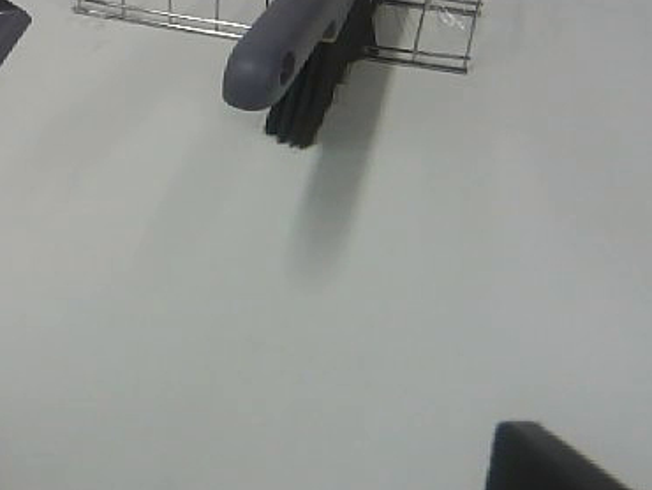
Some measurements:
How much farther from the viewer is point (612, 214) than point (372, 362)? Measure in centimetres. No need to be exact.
~10 cm.

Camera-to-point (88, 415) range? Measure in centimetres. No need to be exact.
~41 cm.

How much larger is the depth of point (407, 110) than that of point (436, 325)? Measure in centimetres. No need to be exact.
~13 cm.

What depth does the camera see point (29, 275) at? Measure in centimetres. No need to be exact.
~47 cm.

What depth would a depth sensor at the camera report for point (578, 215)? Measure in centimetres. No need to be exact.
~55 cm.

